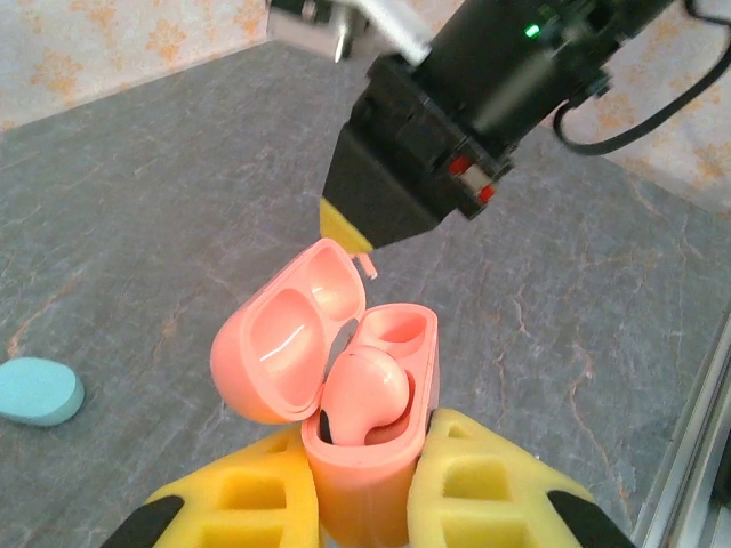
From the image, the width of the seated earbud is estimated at 15 mm.
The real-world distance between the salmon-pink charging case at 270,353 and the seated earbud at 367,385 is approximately 18 mm.
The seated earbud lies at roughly 73 mm from the camera.
